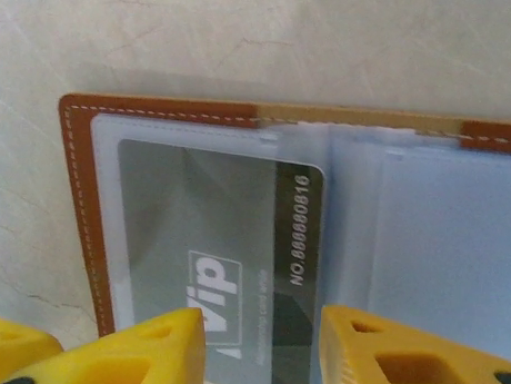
Q: What movement along the gripper's own three axes takes its tips to the wallet? Answer in inches. Just the number. Positive means right and up and forward.
A: (+1.7, +0.8, +0.4)
